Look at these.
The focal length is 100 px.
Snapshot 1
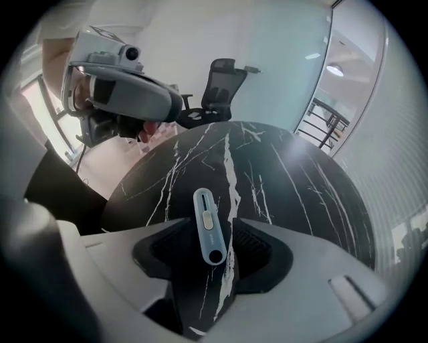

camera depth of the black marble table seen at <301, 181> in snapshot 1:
7.7 in
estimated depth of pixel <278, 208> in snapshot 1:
6.1 in
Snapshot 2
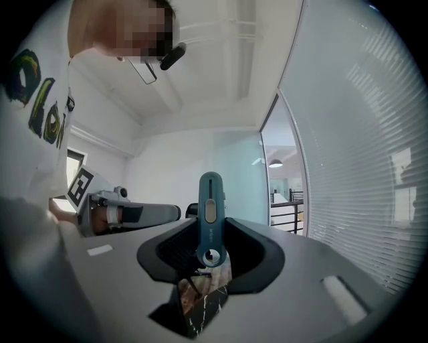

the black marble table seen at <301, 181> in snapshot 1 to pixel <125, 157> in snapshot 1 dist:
62.9 in
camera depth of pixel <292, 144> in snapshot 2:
69.9 in
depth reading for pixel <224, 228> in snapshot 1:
5.2 in
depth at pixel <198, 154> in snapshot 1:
8.9 in
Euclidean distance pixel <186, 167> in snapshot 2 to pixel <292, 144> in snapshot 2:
86.7 in
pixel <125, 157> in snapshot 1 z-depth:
41.4 in
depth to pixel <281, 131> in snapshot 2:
63.6 in
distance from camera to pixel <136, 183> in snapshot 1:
6.5 in
